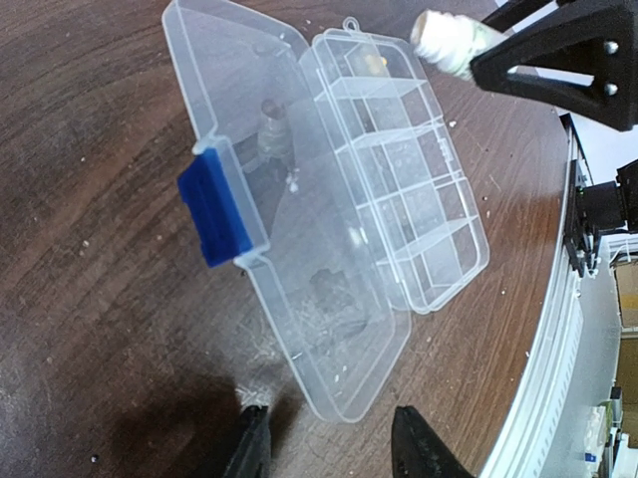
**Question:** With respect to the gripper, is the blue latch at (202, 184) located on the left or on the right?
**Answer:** From what I can see, left.

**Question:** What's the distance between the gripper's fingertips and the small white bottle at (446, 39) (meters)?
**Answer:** Around 0.154 meters, I'd say.

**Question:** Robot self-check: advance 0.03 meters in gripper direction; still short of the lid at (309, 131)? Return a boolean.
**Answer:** true

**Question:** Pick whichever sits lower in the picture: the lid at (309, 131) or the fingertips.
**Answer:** The fingertips are lower in the picture.

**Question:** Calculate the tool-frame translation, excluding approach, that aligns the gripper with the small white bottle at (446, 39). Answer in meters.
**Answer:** It's 0.049 meters right and 0.120 meters up.

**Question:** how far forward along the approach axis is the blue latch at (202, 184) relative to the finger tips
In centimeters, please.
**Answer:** Approx. 0.7 centimeters.

